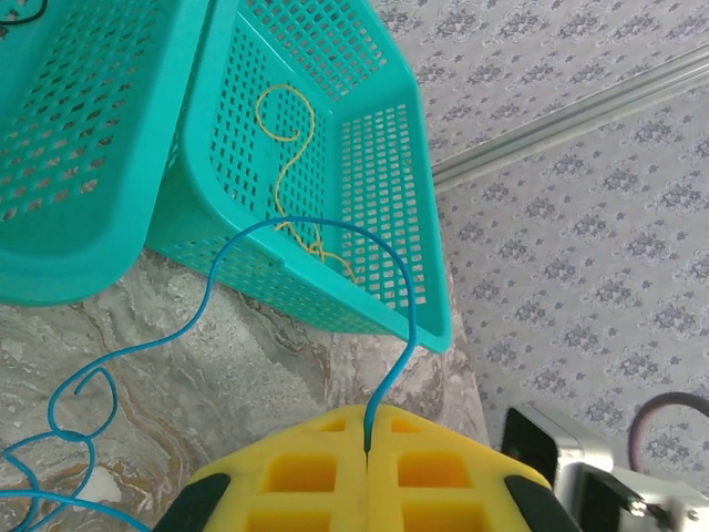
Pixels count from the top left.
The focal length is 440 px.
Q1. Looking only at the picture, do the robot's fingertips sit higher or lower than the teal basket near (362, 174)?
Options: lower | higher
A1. lower

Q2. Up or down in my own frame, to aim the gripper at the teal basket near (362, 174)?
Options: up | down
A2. down

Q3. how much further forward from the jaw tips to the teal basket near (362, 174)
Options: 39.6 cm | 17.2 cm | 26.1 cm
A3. 39.6 cm

